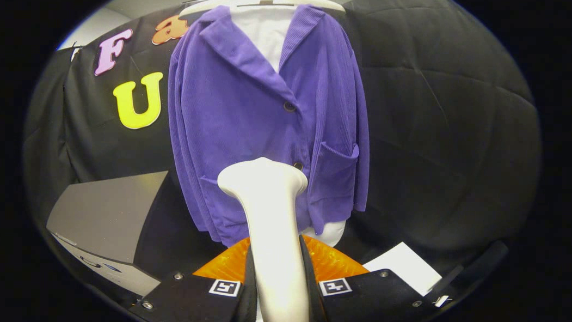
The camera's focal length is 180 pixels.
Compute the depth of the garment steamer at (266, 214) in camera coordinates. Report lengths in meters. Return JSON. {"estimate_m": 0.130}
What's the range from the camera to the purple jacket at (264, 121)? Report lengths in meters. Return JSON. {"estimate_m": 0.298}
The purple jacket at (264, 121) from the garment steamer at (266, 214), distance? Report lengths in meters. Return JSON. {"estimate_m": 0.210}
distance camera the spot at (317, 243)
Report lengths in meters. Return JSON. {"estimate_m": 0.120}
What's the camera's distance to the spot at (322, 61)? Report lengths in meters. Return JSON. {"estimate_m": 0.271}
Looking at this photo, what's the depth of the spot at (182, 110)? Report lengths in meters. Return JSON. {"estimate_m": 0.261}
